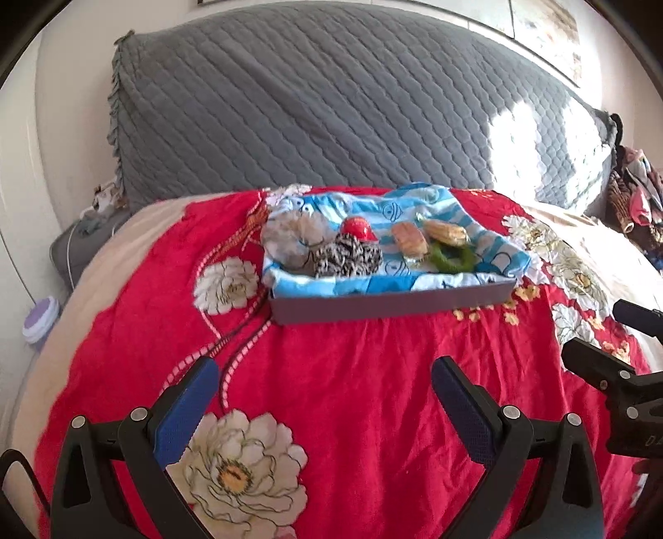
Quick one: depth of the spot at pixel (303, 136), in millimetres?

Roughly 567 millimetres from the viewpoint.

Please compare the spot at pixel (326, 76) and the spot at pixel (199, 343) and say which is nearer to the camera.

The spot at pixel (199, 343), I think.

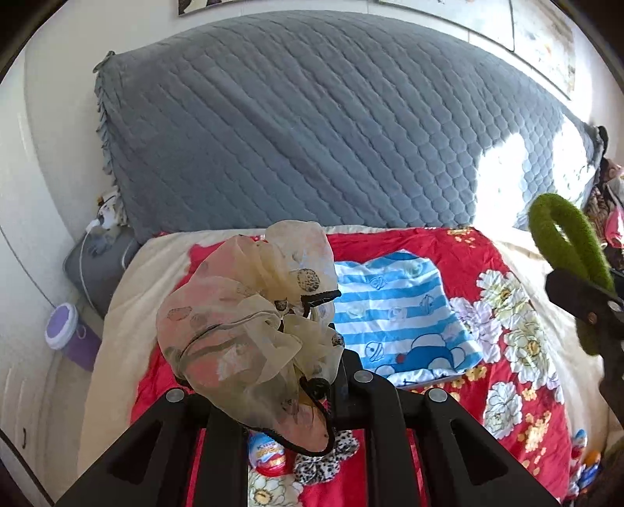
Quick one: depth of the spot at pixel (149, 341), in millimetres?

Roughly 386 millimetres from the viewpoint.

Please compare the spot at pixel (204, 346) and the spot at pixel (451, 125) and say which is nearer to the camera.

The spot at pixel (204, 346), I think.

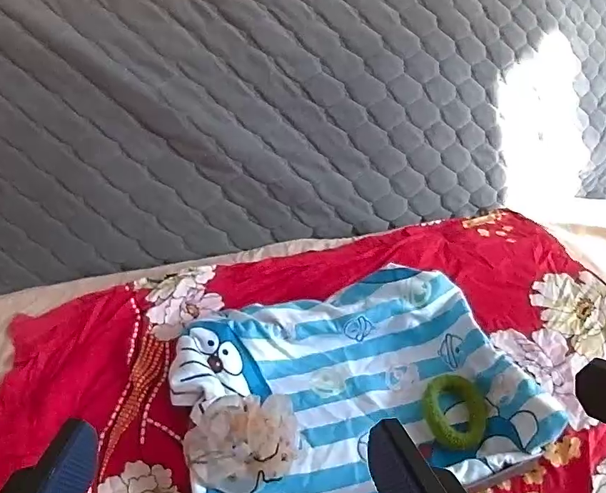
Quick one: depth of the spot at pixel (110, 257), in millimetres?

Roughly 624 millimetres from the viewpoint.

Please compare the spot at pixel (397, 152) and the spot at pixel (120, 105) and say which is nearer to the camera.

The spot at pixel (120, 105), I think.

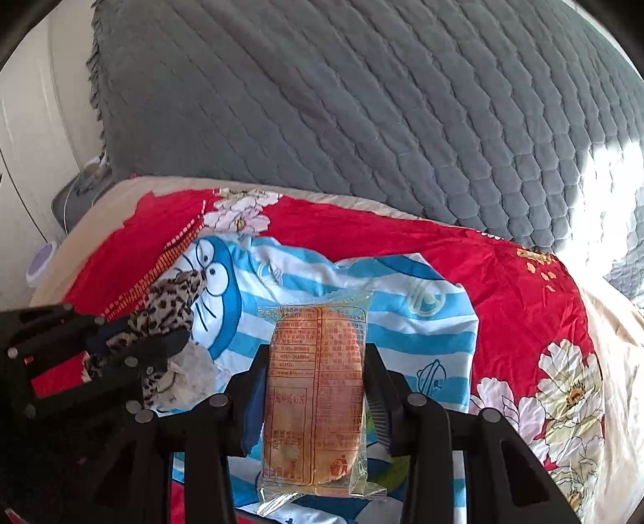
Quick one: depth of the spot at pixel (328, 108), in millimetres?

Roughly 350 millimetres from the viewpoint.

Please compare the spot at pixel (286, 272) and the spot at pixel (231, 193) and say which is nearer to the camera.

The spot at pixel (286, 272), I think.

